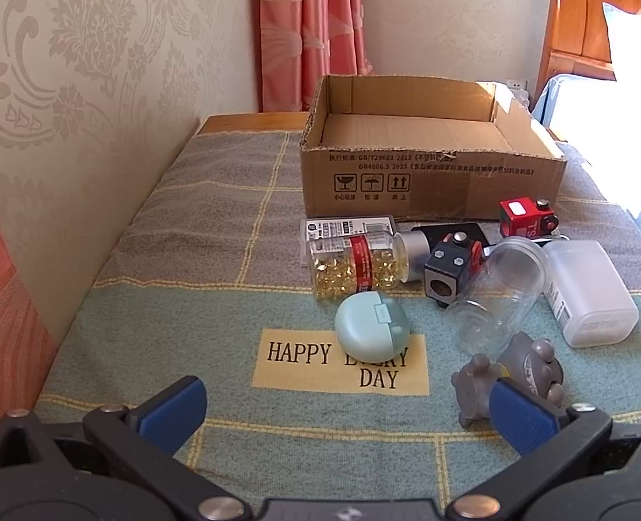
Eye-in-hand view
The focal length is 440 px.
> Find the distance between the papered wall at x=92, y=32 and the camera. In mm, please.
That's 324mm.
> Find the distance between the white plastic box at x=590, y=292 and the camera. In mm, please.
That's 282mm.
> Find the distance between the red toy train at x=527, y=219 and the camera. In mm, please.
That's 342mm.
> Find the distance between the black toy block at x=447, y=271 and the camera. In mm, please.
That's 295mm.
